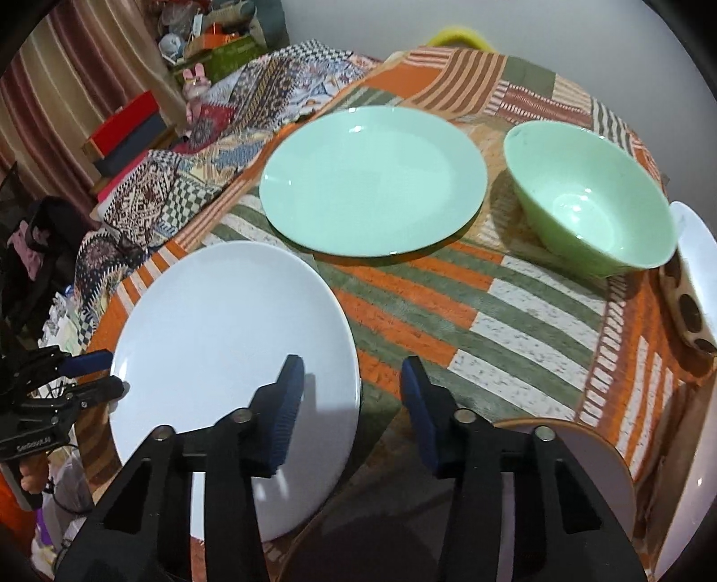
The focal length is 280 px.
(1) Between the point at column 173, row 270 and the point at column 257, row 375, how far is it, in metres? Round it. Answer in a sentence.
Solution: My estimate is 0.11m.
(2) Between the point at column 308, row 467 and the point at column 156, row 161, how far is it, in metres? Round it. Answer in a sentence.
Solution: My estimate is 0.76m.
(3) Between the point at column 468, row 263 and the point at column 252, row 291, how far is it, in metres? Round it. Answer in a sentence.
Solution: My estimate is 0.14m.
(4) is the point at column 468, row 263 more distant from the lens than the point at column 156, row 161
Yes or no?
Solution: No
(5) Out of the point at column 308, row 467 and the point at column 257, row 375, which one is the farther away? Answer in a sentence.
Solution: The point at column 257, row 375, it's more distant.
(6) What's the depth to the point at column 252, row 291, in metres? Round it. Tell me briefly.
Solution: About 0.17m from the camera.
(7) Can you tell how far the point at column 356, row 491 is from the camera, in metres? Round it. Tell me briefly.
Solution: Roughly 0.11m.
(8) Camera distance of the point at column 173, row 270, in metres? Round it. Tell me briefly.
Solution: 0.18m, roughly.
